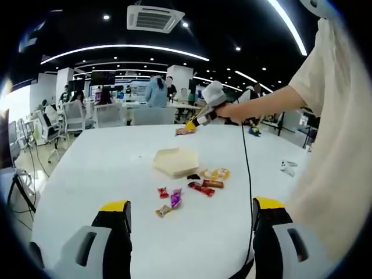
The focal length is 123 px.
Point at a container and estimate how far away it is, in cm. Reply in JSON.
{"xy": [176, 161], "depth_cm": 57.5}
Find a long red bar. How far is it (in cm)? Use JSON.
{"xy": [202, 188], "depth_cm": 41.9}
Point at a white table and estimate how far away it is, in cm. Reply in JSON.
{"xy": [99, 169], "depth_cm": 42.1}
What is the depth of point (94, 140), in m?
0.659
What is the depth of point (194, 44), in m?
3.070
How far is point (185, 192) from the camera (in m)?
0.399
